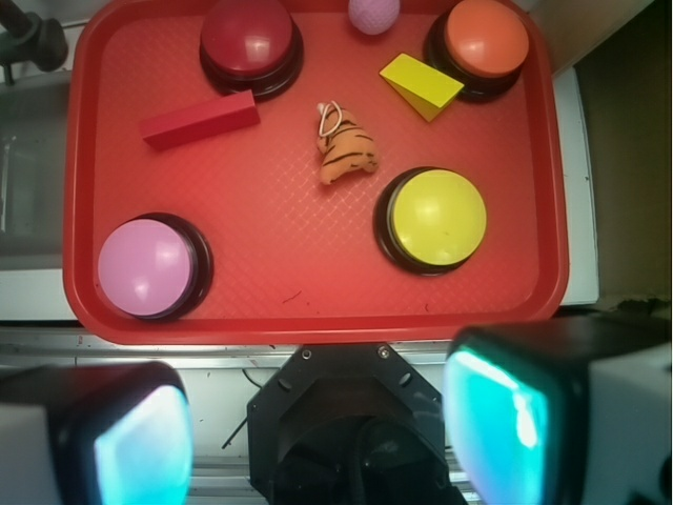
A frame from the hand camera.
[request] Would the block go between two walls 5 centimeters apart?
[reply] yes
[request] the depth at the red button in cm?
[reply] 26.2
[request] what is distance between the block at (200, 118) and the red button at (251, 42)
Report lengths in cm.
[reply] 7.1
[request] How long do you think the block is in cm?
[reply] 9.2
